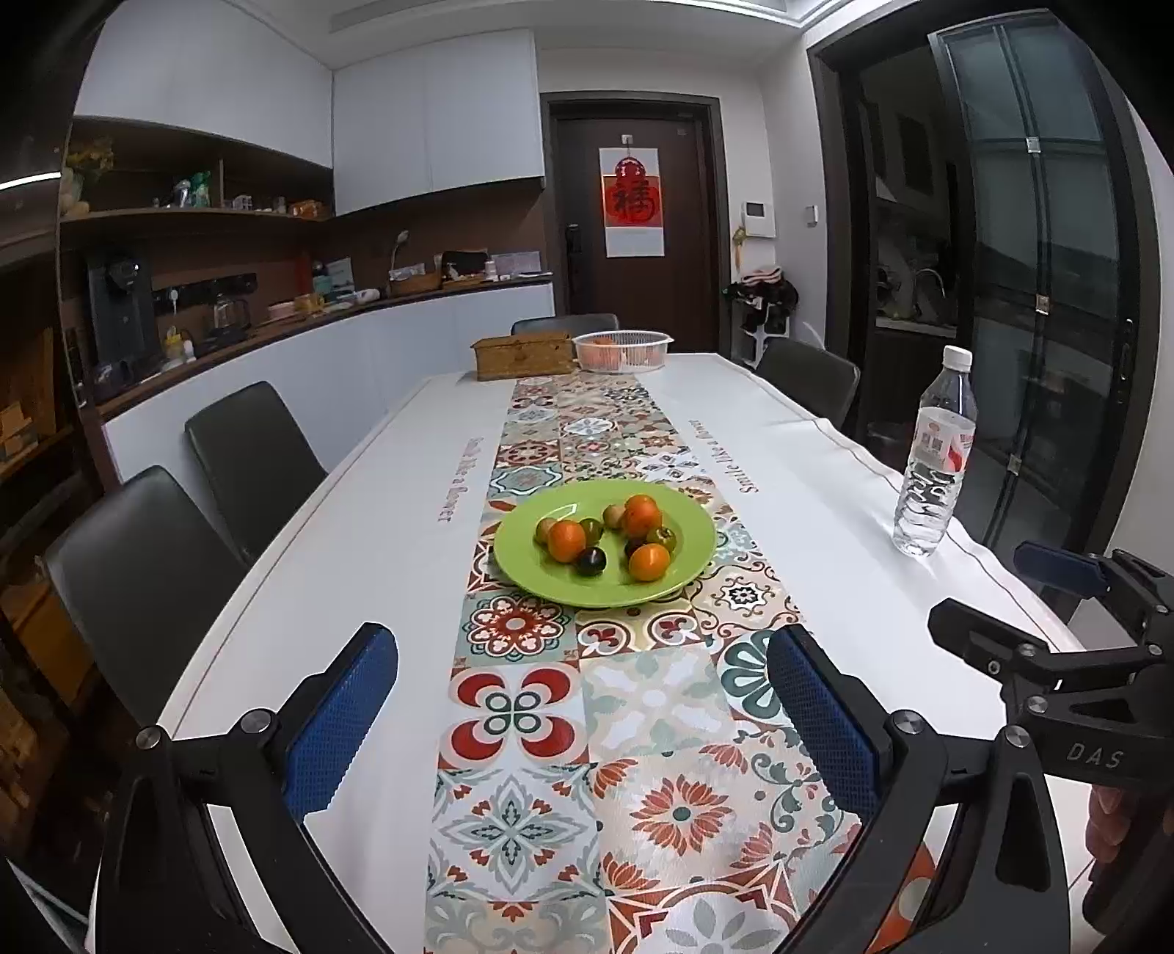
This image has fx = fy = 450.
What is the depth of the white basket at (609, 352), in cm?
115.7
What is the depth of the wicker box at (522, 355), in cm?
115.8
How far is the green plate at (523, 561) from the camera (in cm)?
43.0
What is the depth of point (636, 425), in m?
0.753
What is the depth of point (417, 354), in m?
1.951
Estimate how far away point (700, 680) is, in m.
0.295
